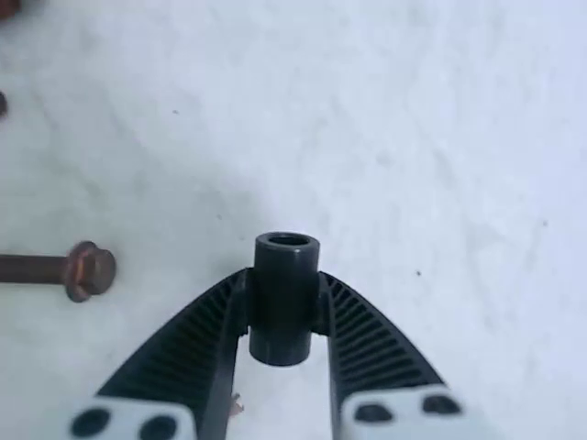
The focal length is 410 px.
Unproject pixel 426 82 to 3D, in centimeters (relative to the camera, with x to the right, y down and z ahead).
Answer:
(4.5, -5.0, 15.2)

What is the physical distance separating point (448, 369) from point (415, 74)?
0.383 ft

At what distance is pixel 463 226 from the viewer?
16.0cm

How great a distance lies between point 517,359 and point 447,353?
0.099 feet

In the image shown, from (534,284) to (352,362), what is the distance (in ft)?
0.366

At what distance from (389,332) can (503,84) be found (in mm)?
107

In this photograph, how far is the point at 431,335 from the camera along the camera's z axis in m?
0.166

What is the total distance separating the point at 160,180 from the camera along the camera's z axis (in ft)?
0.497

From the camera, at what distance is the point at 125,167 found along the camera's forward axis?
150 mm

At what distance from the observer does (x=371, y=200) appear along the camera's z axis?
0.158 m

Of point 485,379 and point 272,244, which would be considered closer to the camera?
point 272,244

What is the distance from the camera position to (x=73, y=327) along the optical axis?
15.6 cm

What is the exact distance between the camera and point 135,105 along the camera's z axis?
14.8 centimetres

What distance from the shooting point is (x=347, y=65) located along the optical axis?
0.493 feet

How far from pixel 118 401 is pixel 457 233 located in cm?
12.9

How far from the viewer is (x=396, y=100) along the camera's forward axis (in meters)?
0.153

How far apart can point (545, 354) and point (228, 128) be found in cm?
15.6

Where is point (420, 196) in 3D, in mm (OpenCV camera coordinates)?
(45, -9, 158)

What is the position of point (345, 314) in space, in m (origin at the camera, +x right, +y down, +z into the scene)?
(0.011, 0.025, 0.110)
